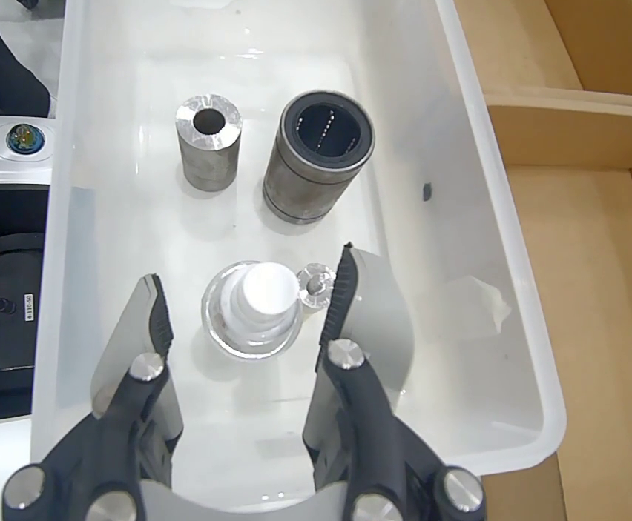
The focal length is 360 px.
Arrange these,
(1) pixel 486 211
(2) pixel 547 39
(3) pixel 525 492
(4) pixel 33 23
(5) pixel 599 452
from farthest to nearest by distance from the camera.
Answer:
(4) pixel 33 23
(2) pixel 547 39
(5) pixel 599 452
(3) pixel 525 492
(1) pixel 486 211

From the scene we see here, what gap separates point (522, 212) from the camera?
29.3 centimetres

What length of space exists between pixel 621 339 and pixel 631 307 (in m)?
0.03

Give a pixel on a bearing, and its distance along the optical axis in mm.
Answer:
(317, 159), 185 mm

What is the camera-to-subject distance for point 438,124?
204 millimetres

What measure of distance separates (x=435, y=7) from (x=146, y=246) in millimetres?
217

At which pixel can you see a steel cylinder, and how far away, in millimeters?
[206,149], 197 millimeters

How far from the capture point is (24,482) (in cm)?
5.6

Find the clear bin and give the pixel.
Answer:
(465,121)

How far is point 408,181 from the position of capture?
0.23 m

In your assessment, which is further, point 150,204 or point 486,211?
point 150,204

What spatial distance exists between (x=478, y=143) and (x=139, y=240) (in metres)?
0.20

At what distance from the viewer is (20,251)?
0.49 meters

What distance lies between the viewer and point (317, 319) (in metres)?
0.24

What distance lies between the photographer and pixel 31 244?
0.49 meters

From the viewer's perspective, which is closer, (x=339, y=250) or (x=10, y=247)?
(x=339, y=250)

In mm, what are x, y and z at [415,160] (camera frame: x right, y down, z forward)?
(58, -60, 226)

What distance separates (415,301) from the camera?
0.23 metres

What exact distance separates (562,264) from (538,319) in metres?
0.16

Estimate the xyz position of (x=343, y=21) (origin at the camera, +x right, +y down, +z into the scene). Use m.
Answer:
(0.020, -0.179, 0.275)
